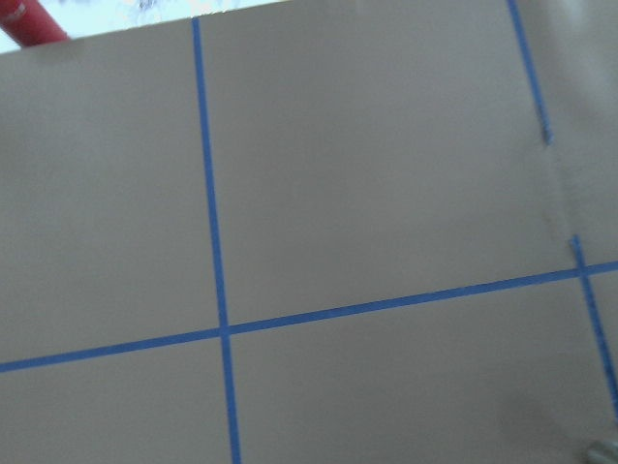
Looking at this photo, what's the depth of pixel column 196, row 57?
0.599 m
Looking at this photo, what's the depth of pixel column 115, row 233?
0.546 m
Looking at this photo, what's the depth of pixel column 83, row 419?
0.497 m
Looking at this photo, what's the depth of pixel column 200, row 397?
0.497 m
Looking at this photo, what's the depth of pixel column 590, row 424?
0.472 m
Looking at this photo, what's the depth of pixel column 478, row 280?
0.514 m
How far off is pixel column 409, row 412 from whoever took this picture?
0.484 m
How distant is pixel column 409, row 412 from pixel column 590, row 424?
0.190 m
